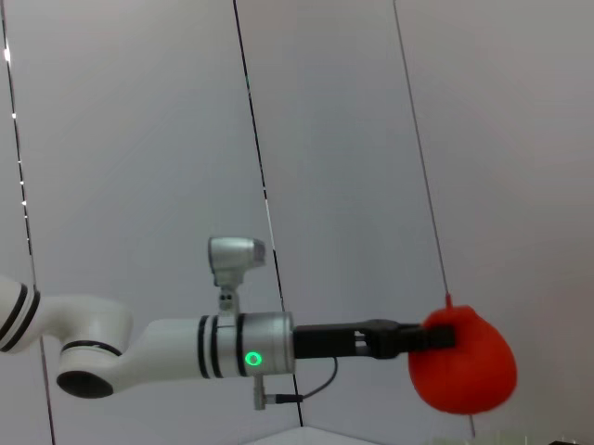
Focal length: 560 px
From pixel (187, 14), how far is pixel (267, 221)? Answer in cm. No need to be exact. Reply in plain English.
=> Around 40 cm, point to point.
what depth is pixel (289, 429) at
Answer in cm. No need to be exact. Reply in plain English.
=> Its depth is about 101 cm.
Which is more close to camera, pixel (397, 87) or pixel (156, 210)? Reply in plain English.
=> Pixel (397, 87) is nearer the lens.
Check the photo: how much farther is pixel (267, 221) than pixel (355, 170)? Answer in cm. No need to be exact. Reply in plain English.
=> About 20 cm further away.
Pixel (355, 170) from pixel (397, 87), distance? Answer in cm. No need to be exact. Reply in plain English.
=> ~14 cm
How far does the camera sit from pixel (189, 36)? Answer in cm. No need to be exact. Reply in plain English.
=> That's 103 cm.
